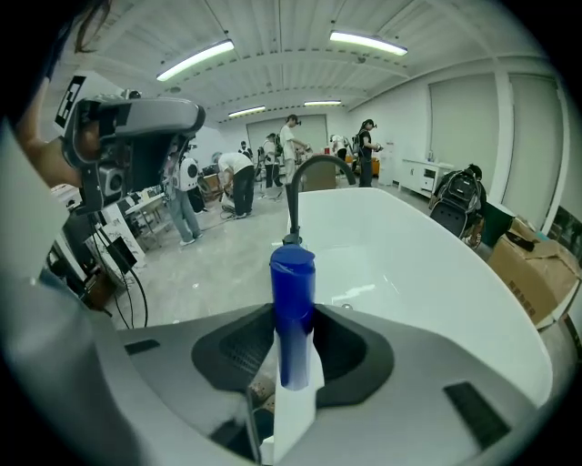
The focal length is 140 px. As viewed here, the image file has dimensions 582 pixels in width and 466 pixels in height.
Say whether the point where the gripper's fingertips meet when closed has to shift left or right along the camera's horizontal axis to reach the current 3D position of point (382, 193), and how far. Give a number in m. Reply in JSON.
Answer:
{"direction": "right", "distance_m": 0.686}

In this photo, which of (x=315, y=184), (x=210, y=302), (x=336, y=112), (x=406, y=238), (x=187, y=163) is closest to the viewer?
(x=406, y=238)

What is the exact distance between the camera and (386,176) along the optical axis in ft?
10.151

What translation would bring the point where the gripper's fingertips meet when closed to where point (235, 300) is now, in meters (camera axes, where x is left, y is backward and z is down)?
(0.449, -0.894, 0.473)

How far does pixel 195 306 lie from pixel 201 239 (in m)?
1.213

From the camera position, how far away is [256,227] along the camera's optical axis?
1.950m

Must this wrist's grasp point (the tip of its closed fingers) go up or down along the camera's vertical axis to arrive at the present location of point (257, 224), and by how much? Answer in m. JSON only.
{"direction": "up", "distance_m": 0.231}

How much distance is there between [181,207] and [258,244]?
4.178ft

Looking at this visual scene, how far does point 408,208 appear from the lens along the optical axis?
2.118 feet

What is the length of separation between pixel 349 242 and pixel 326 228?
23.9cm

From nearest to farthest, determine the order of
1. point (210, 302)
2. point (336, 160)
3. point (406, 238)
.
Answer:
point (336, 160)
point (406, 238)
point (210, 302)

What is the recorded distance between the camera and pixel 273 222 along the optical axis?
6.689 feet

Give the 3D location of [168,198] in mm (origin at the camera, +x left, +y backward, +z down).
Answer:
(1684, -1449, -506)

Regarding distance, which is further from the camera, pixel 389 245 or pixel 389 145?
pixel 389 145

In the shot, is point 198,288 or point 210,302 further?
point 198,288

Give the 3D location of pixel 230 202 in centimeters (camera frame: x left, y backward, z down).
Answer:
(124.3, -256.8, -67.4)

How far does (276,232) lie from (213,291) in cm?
102.7

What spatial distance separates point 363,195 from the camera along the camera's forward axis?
101.3 centimetres

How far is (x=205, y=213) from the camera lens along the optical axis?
2.868 m

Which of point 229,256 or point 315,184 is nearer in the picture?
point 229,256

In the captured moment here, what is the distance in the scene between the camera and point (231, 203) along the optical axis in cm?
256.7

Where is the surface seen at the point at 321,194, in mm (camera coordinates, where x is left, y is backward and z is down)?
(-229, -1029, -326)

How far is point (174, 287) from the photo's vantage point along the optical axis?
3.686 ft

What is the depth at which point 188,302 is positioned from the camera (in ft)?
3.211

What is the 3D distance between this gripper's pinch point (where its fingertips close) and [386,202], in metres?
1.038

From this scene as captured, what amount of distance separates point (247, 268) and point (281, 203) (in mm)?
1716

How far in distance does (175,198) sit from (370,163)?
3.495m
